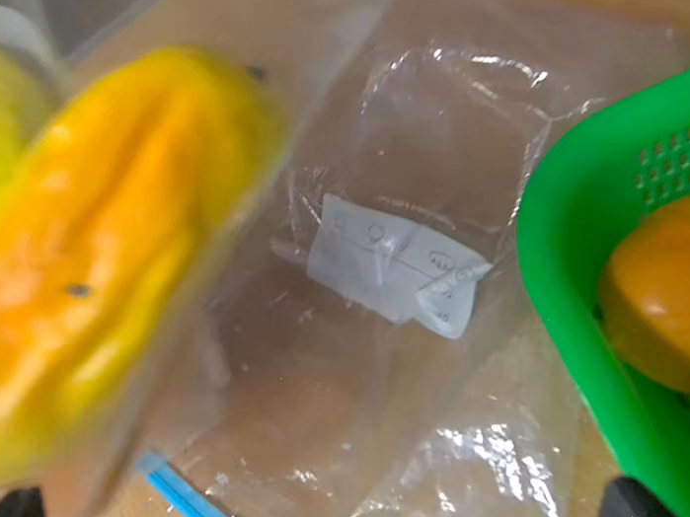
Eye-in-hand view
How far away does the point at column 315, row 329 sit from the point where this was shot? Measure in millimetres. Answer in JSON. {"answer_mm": 398}
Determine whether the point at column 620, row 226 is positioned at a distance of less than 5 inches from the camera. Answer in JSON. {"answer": false}
